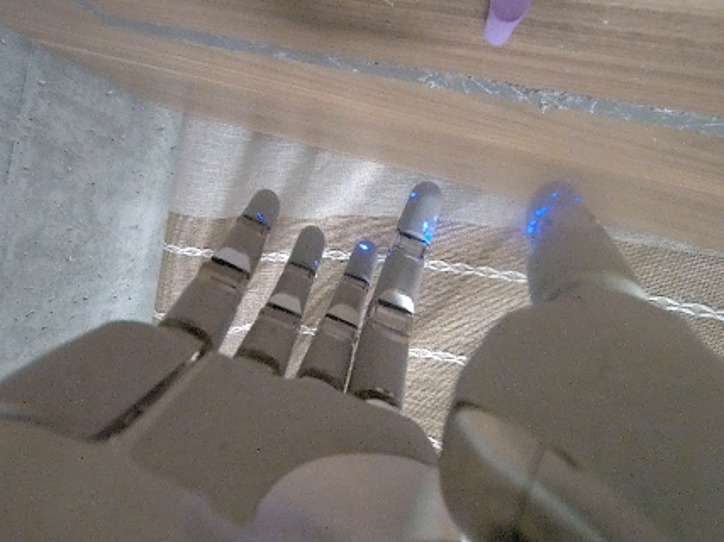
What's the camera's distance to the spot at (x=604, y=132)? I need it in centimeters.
Around 22.7 cm.

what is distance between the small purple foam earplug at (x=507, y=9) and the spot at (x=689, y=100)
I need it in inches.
Around 3.8 in.

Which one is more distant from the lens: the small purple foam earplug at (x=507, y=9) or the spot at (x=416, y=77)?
The spot at (x=416, y=77).

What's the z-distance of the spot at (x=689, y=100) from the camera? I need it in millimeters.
Around 174 mm.

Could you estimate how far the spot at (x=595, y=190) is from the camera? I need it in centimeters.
Around 32.9 cm.

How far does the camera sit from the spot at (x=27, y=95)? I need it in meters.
Around 0.420 m.

